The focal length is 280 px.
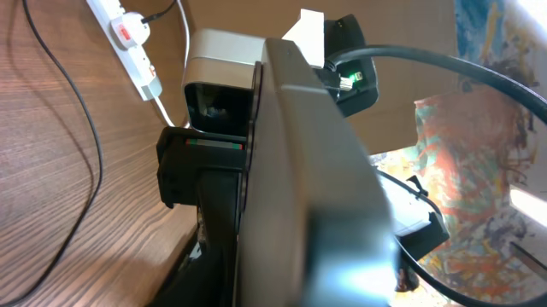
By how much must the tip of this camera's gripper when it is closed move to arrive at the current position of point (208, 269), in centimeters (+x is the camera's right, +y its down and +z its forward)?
(-1.6, -0.4, -2.5)

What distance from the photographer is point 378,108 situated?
0.93m

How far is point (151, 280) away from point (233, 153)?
1.371ft

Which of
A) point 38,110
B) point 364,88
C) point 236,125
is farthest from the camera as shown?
point 38,110

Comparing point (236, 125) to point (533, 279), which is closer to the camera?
point (236, 125)

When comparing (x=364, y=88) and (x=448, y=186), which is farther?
(x=448, y=186)

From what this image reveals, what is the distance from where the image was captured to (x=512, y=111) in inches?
88.91

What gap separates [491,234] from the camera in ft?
8.54

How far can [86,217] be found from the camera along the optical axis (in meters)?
0.36

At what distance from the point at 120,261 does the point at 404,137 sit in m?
0.91

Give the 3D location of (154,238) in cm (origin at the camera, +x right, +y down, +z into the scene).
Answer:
(-21.2, 14.9, 48.8)

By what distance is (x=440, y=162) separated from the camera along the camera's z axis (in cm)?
246.0

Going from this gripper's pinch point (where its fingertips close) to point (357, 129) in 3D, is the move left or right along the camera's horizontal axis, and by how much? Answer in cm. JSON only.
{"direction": "right", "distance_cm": 29.2}

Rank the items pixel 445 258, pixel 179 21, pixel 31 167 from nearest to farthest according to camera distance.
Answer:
pixel 31 167, pixel 179 21, pixel 445 258

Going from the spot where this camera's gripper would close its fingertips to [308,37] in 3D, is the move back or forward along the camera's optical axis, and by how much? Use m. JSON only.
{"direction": "forward", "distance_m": 0.020}

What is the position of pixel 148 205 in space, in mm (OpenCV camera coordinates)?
(-223, 92, 489)

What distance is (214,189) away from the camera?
13.6cm

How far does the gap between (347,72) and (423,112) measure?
2.50 metres

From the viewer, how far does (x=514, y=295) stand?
277.8 cm

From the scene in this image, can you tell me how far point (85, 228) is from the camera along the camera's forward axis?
353 mm

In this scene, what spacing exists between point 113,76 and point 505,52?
2.74m

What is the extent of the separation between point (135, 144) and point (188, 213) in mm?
210

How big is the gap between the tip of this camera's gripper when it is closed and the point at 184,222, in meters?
0.55

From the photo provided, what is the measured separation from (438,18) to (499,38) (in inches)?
72.29

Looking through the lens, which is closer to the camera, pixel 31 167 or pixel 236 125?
pixel 236 125

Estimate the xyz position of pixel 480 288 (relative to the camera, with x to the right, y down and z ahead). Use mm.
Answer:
(2118, 1380, 2805)

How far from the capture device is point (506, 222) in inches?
100.33
